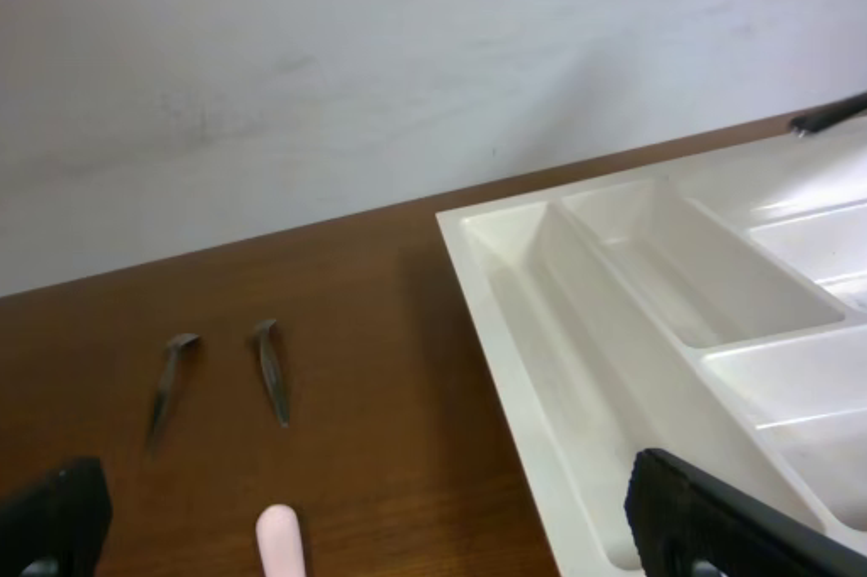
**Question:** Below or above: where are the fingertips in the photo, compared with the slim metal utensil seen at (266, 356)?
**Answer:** The fingertips appear below the slim metal utensil seen at (266, 356) in the photo.

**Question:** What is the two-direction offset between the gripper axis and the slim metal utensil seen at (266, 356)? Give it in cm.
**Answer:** Shift 8 cm left and 16 cm down.

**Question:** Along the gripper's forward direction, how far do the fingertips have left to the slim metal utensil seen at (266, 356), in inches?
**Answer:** 11 in along the approach axis.

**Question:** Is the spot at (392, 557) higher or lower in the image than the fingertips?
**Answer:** In the image, the spot at (392, 557) appears lower than the fingertips.

